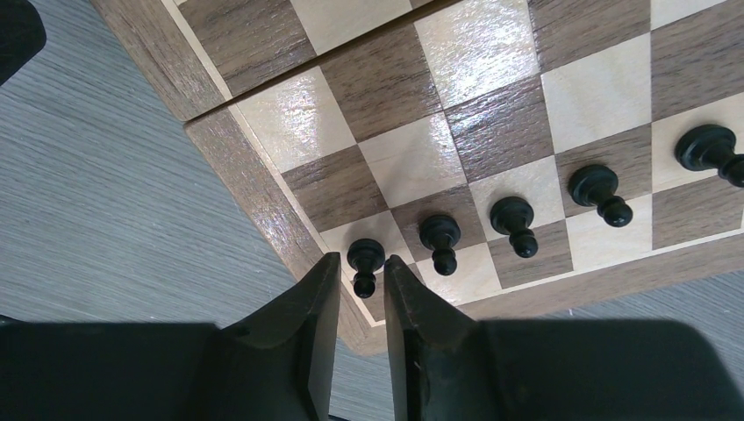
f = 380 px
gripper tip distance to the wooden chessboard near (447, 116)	2.5 inches
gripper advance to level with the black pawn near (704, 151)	0.4 inches
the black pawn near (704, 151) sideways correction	Right 4.3 inches
